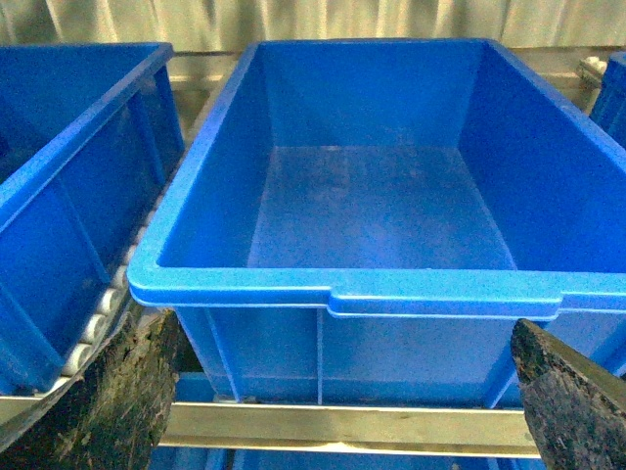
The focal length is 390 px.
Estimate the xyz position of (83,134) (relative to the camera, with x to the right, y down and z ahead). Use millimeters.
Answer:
(-211, -97, 357)

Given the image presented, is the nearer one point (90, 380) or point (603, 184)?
point (90, 380)

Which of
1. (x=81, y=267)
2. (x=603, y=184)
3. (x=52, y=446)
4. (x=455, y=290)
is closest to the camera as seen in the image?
(x=52, y=446)

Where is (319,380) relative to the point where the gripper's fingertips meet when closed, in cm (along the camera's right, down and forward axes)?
(-0.3, 8.0, 18.4)

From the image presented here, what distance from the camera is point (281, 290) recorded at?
0.194 m

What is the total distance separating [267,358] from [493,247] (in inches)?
12.88

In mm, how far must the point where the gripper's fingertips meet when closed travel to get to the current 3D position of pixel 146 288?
130

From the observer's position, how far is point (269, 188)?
0.577 m

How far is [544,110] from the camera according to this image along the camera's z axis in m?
0.384

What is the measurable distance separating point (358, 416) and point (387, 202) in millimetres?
320

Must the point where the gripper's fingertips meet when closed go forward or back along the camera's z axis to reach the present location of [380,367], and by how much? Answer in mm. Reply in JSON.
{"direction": "forward", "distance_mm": 176}

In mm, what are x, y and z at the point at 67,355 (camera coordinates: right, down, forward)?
(-231, 109, 365)

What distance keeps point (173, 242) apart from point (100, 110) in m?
0.237

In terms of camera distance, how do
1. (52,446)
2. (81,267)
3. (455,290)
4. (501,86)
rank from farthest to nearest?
(501,86), (81,267), (455,290), (52,446)

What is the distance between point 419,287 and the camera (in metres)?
0.190

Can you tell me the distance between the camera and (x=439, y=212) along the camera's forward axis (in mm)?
526

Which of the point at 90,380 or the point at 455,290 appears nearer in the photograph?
the point at 90,380

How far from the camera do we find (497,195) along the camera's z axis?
499 mm

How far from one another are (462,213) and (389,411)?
1.036 ft

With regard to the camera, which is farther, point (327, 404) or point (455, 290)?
point (327, 404)

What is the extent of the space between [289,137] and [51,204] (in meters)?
0.401

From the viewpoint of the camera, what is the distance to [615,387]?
0.073 m

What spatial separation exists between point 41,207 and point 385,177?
1.443 feet

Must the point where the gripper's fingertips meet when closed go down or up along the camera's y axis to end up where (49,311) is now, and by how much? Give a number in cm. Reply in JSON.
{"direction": "down", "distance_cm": 4.1}

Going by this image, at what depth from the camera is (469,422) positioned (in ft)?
0.977

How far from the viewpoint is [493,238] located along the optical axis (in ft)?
1.580

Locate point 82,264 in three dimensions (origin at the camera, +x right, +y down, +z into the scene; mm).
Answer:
(-229, 25, 386)
